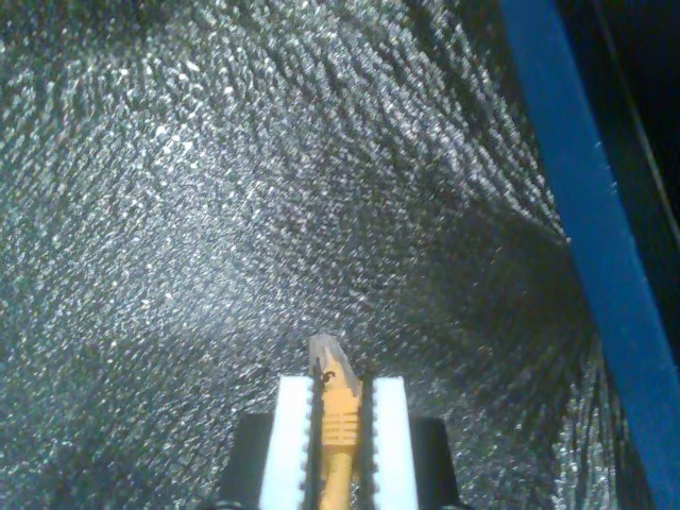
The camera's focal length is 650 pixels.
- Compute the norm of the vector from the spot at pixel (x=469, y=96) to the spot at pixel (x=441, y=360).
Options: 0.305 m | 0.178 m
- 0.178 m
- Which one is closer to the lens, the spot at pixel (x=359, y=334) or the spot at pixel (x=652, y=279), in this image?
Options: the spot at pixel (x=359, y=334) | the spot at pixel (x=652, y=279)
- the spot at pixel (x=359, y=334)
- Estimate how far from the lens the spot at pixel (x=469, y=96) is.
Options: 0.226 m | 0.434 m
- 0.434 m
